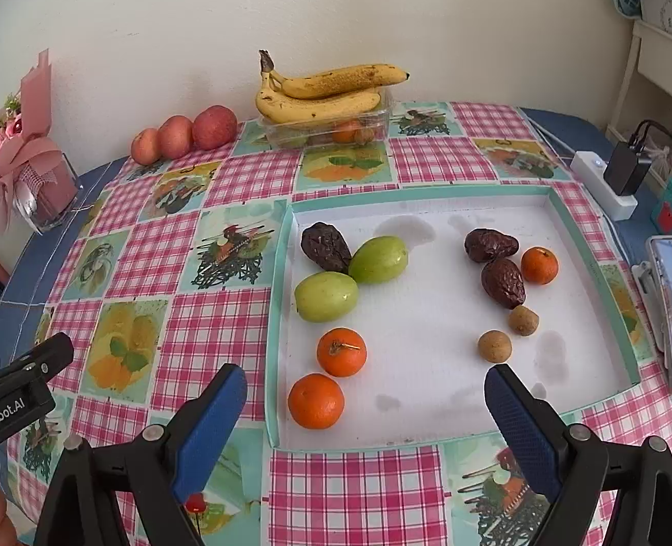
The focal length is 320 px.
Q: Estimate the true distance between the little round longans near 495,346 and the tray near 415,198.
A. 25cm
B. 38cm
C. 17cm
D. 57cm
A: C
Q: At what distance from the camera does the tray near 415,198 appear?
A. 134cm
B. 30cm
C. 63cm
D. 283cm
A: B
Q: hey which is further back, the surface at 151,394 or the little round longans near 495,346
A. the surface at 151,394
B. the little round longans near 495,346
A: A
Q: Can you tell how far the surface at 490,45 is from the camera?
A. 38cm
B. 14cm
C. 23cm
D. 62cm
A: A
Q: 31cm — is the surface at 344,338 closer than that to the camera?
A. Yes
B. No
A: A
